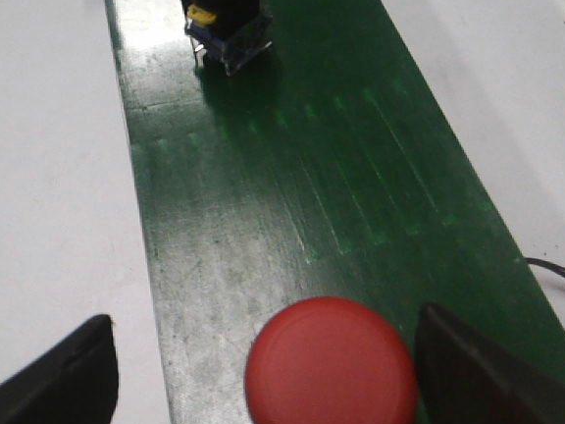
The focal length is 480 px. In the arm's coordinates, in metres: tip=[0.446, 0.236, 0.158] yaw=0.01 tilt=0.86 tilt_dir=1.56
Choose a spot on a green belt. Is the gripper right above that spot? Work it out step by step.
Green belt: at (275, 186)
Spot straight below the gripper: (274, 347)
Offset right in the picture ≈ 0.003 m
Offset up in the picture ≈ 0.086 m
Picture right, in the arm's axes = (cos(yaw), sin(yaw)) = (cos(0.01), sin(0.01)) = (1.000, 0.010)
Picture up, in the arm's axes = (-sin(yaw), cos(yaw)) = (-0.010, 1.000)
Move = offset right * picture right + offset up * picture up = 0.003 * (1.000, 0.010) + 0.086 * (-0.010, 1.000) = (0.002, 0.086) m
Goal = tip + move = (0.446, 0.236) + (0.002, 0.086) = (0.448, 0.322) m
Distance to move = sqrt(0.002^2 + 0.086^2) = 0.086 m
Lined up (within 0.02 m)? 0.086 >= 0.02, so no
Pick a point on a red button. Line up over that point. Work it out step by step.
Red button: at (332, 378)
Spot straight below the gripper: (274, 347)
Offset right in the picture ≈ 0.012 m
Offset up in the picture ≈ -0.008 m
Picture right, in the arm's axes = (cos(yaw), sin(yaw)) = (cos(0.01), sin(0.01)) = (1.000, 0.010)
Picture up, in the arm's axes = (-sin(yaw), cos(yaw)) = (-0.010, 1.000)
Move = offset right * picture right + offset up * picture up = 0.012 * (1.000, 0.010) + (-0.008) * (-0.010, 1.000) = (0.012, -0.008) m
Goal = tip + move = (0.446, 0.236) + (0.012, -0.008) = (0.458, 0.228) m
Distance to move = sqrt(0.012^2 + (-0.008)^2) = 0.014 m
Lined up already (within 0.02 m)? 0.014 < 0.02, so yes
